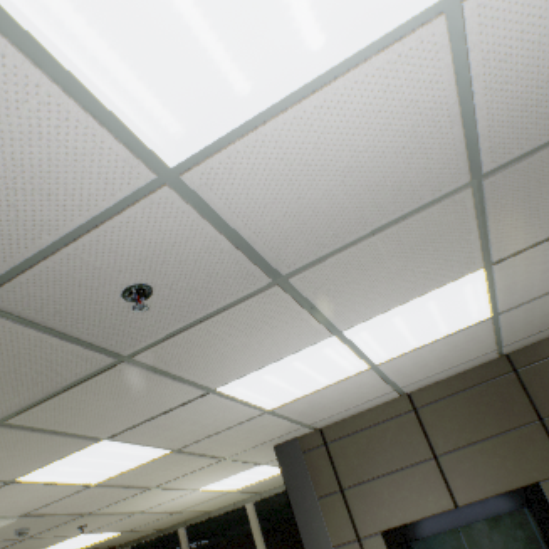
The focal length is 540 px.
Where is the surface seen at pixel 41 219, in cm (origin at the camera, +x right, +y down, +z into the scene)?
(-81, -18, 186)

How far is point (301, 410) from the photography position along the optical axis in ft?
16.1

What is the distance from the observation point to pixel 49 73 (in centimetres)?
146

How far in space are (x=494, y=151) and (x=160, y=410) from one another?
8.91ft

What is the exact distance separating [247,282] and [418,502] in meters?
3.58

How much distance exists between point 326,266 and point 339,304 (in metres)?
0.51

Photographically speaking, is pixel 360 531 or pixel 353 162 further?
pixel 360 531

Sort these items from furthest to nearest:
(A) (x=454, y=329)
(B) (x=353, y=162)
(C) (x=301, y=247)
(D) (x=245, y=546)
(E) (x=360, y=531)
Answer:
(D) (x=245, y=546), (E) (x=360, y=531), (A) (x=454, y=329), (C) (x=301, y=247), (B) (x=353, y=162)

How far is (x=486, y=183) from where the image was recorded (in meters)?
2.57

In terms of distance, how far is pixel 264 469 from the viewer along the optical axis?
22.4ft

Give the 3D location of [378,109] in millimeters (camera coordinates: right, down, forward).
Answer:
(352, -549, 1953)

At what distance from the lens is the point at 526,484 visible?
15.7 feet

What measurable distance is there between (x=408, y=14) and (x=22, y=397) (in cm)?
267

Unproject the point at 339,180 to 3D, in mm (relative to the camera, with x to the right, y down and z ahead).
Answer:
(254, -356, 2210)

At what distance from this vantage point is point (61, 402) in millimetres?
3172

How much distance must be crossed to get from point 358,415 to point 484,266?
8.98ft

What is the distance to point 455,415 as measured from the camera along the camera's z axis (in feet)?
17.2

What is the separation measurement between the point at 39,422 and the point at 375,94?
9.27ft

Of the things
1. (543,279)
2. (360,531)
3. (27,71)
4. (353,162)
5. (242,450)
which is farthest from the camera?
(242,450)

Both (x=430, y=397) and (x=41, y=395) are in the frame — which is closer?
(x=41, y=395)

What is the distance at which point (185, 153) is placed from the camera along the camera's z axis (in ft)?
6.00

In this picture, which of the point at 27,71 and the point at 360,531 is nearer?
the point at 27,71

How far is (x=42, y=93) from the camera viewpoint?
1.48 meters
